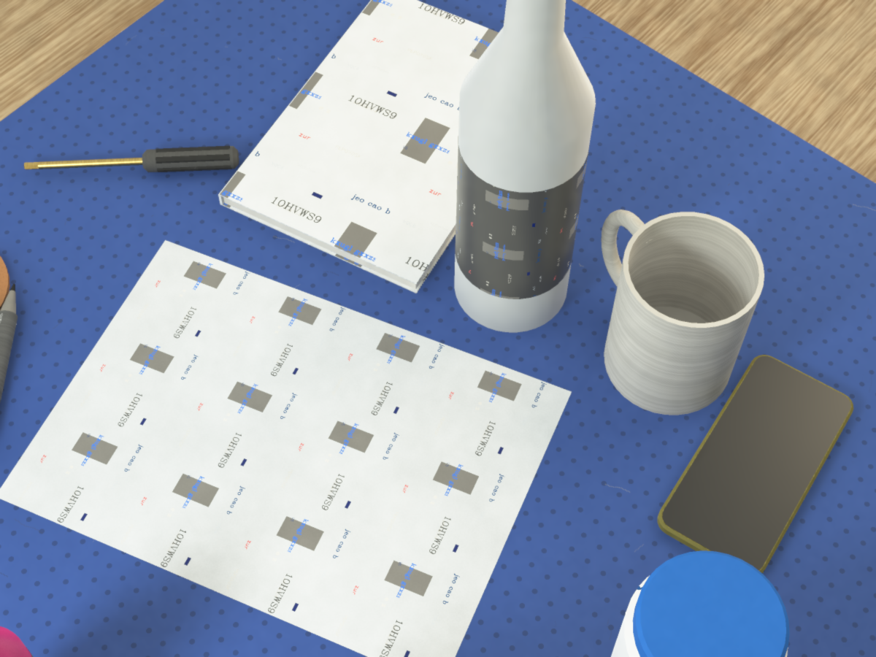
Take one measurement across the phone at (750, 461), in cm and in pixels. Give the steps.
Physical size ~ 6.9 cm
Edges: (705, 436), (806, 492)
Size in pixels = sqrt((806 - 705)**2 + (492 - 436)**2) = 115 px
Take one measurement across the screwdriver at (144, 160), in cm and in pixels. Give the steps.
Physical size ~ 15.0 cm
Edges: (24, 166), (238, 157)
Size in pixels = sqrt((238 - 24)**2 + (166 - 157)**2) = 214 px
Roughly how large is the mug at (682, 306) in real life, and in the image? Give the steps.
Physical size ~ 13.0 cm
Edges: (682, 212), (682, 414)
Size in pixels = 414 - 212 = 202 px
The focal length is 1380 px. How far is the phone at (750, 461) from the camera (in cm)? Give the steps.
Distance = focal length * physical size / size in pixels = 1380 * 6.9 / 115 = 82.8 cm
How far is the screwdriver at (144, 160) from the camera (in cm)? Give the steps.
Distance = focal length * physical size / size in pixels = 1380 * 15.0 / 214 = 96.7 cm
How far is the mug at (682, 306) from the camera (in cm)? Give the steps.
Distance = focal length * physical size / size in pixels = 1380 * 13.0 / 202 = 88.8 cm
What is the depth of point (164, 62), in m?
1.032
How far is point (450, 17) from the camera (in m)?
1.041
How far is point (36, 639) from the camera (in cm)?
79.5
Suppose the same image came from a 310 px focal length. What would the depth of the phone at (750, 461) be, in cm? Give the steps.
Distance = focal length * physical size / size in pixels = 310 * 6.9 / 115 = 18.6 cm
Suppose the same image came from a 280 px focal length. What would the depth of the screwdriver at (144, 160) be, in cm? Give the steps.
Distance = focal length * physical size / size in pixels = 280 * 15.0 / 214 = 19.6 cm
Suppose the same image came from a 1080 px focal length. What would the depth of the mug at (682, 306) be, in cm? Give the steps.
Distance = focal length * physical size / size in pixels = 1080 * 13.0 / 202 = 69.5 cm
